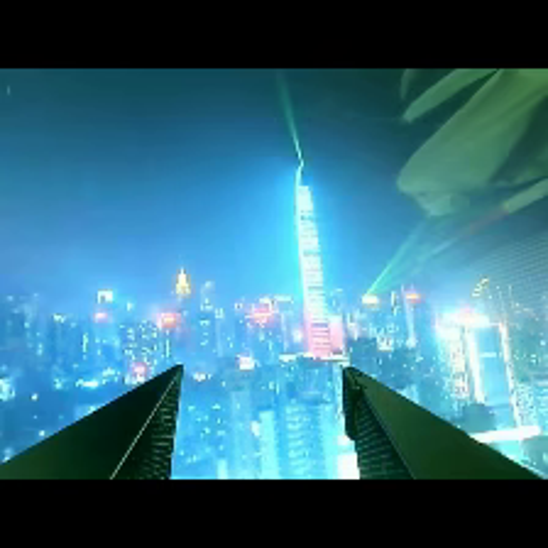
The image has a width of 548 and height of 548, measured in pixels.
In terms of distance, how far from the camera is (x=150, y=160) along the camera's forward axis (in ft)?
1.654

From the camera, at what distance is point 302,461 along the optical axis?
50.0cm

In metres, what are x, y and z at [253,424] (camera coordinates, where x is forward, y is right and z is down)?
(0.492, -0.003, 0.117)

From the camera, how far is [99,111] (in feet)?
1.620

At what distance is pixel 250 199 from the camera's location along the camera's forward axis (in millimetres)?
536

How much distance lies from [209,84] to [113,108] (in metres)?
0.094

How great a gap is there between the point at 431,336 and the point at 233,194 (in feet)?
0.796

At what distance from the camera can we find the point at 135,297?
475mm

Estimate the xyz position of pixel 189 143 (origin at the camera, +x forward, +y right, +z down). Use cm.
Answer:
(52.2, -5.9, -12.6)

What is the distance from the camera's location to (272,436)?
49.7 cm

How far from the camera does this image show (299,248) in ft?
1.791

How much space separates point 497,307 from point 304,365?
0.245 metres

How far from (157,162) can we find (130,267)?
9.7 cm

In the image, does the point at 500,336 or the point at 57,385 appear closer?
the point at 57,385

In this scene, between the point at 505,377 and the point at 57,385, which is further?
the point at 505,377

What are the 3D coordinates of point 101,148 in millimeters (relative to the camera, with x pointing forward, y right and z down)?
(489, -129, -114)

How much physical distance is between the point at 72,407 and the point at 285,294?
20.5 centimetres

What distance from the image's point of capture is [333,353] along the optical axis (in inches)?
21.16

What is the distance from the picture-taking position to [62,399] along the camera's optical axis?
43.6 cm

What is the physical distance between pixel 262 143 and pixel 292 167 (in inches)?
1.43
